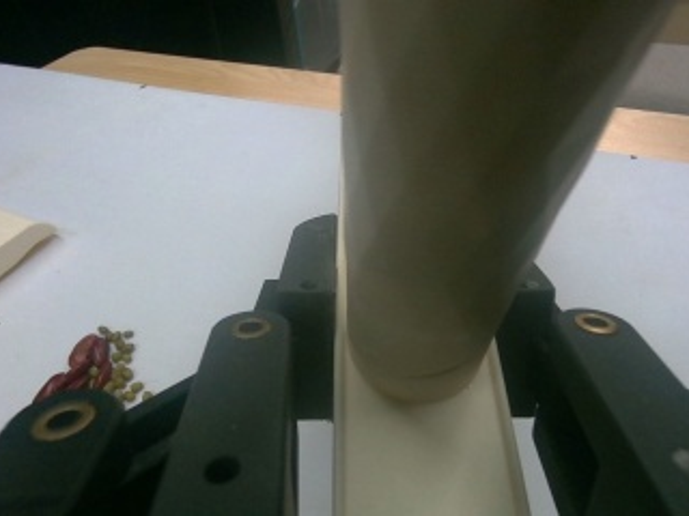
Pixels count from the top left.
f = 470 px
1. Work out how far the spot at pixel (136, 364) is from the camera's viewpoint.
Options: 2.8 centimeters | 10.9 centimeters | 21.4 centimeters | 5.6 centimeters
21.4 centimeters
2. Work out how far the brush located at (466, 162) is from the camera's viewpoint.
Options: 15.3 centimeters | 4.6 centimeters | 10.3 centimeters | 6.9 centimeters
4.6 centimeters
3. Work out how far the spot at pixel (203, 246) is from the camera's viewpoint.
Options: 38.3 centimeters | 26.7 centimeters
26.7 centimeters
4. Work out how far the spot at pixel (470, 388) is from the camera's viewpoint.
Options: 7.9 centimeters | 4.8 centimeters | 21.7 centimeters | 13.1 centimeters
7.9 centimeters
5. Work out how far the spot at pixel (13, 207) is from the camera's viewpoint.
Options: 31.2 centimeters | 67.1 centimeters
31.2 centimeters
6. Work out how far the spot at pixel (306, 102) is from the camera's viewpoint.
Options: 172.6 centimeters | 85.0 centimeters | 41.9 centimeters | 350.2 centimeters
41.9 centimeters
